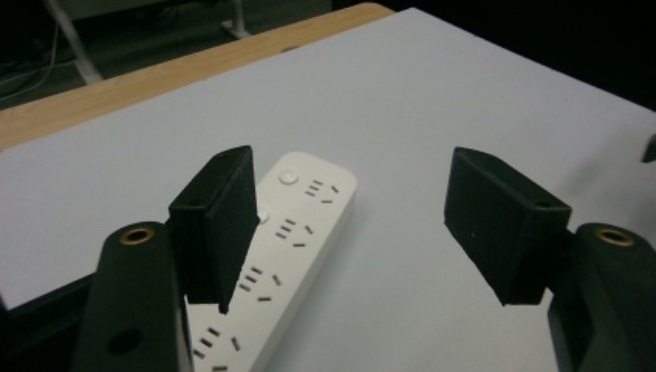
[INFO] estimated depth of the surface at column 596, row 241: 2.6 inches
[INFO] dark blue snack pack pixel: dark blue snack pack not found
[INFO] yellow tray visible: no
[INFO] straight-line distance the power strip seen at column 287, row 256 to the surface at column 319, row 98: 8.8 inches
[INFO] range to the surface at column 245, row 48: 18.8 inches
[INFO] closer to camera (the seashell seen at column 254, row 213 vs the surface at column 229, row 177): no seashell in view
